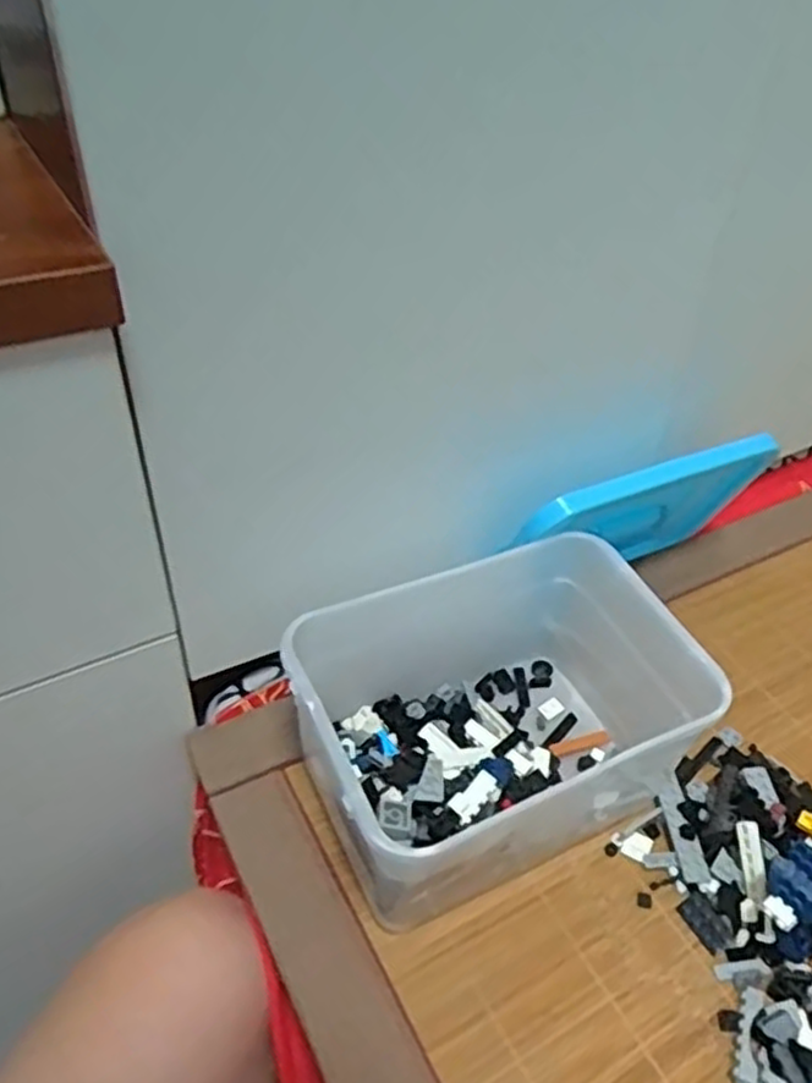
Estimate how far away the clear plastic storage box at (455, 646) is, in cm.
48.0
